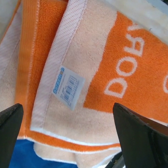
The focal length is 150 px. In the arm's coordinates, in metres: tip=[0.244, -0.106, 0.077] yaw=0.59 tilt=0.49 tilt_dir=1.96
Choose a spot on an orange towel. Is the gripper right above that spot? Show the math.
Orange towel: pixel (119, 70)
Going straight down, the gripper lands at: (65, 96)
Error right in the image ≈ 0.060 m
Error up in the image ≈ 0.027 m
Image right, in the arm's axes = (cos(yaw), sin(yaw)) = (cos(0.59), sin(0.59)) = (0.831, 0.556)
Image up, in the arm's axes = (-sin(yaw), cos(yaw)) = (-0.556, 0.831)
Move = error right × image right + error up × image up = 0.060 × (0.831, 0.556) + 0.027 × (-0.556, 0.831) = (0.035, 0.056) m
New position = tip + move = (0.244, -0.106) + (0.035, 0.056) = (0.279, -0.050) m
Distance to move = √(0.035² + 0.056²) = 0.066 m
Lined up (within 0.02 m)? 0.066 ≥ 0.02, so no
